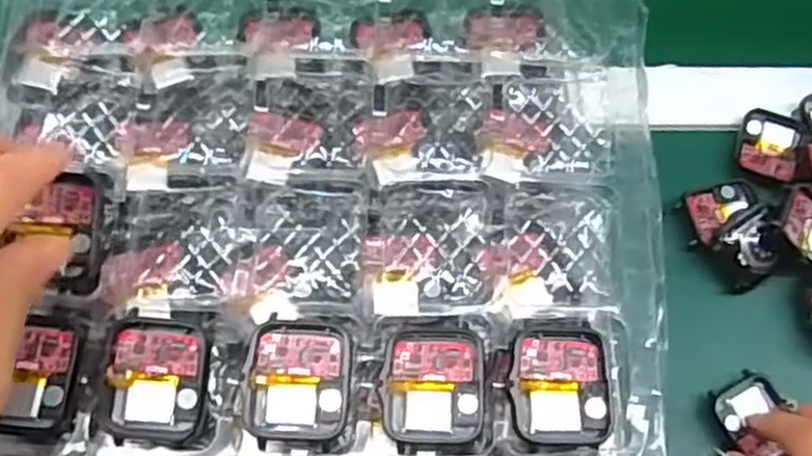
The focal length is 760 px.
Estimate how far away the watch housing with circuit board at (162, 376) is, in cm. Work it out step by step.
Edge pixels: (157, 323), (157, 443)
True span ≈ 4.4 cm
Span in pixels = 443 - 323 = 120 px
Distance from the camera = focal length × true span / span in pixels = 760 × 4.4 / 120 = 27.9 cm
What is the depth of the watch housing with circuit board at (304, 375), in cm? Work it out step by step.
Edge pixels: (297, 325), (297, 440)
True span ≈ 4.3 cm
Span in pixels = 440 - 325 = 115 px
Distance from the camera = focal length × true span / span in pixels = 760 × 4.3 / 115 = 28.4 cm
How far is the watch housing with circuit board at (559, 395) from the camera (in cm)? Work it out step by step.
Edge pixels: (559, 330), (559, 445)
True span ≈ 4.2 cm
Span in pixels = 445 - 330 = 115 px
Distance from the camera = focal length × true span / span in pixels = 760 × 4.2 / 115 = 27.8 cm
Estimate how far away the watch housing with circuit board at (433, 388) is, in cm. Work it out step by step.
Edge pixels: (433, 331), (433, 445)
True span ≈ 4.2 cm
Span in pixels = 445 - 331 = 114 px
Distance from the camera = focal length × true span / span in pixels = 760 × 4.2 / 114 = 28.0 cm
